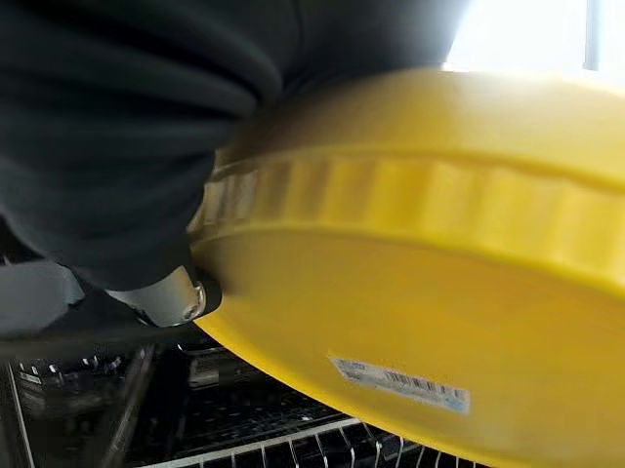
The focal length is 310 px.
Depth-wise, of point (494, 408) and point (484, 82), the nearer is point (484, 82).
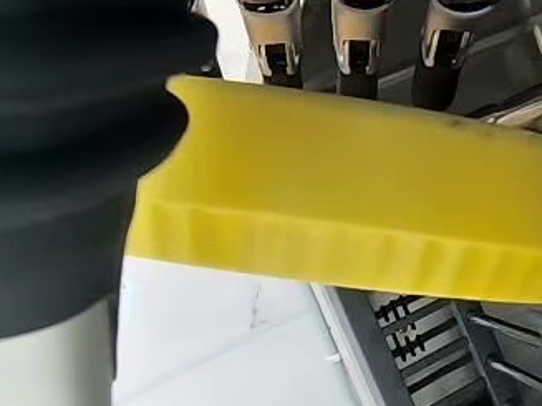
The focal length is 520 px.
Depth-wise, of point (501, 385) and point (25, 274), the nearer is point (25, 274).
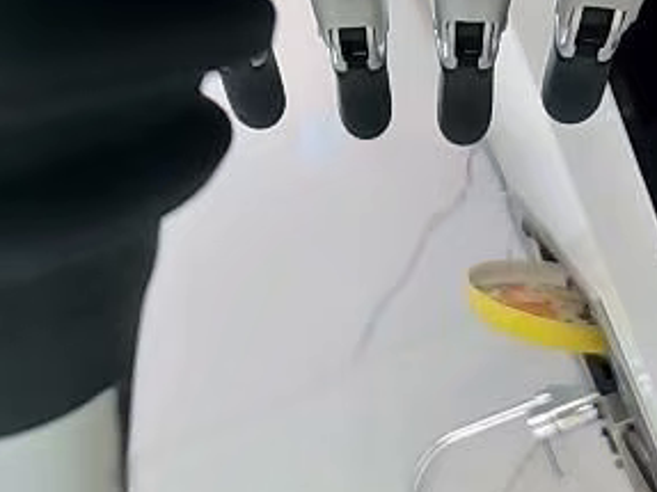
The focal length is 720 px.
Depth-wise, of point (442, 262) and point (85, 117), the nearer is point (85, 117).
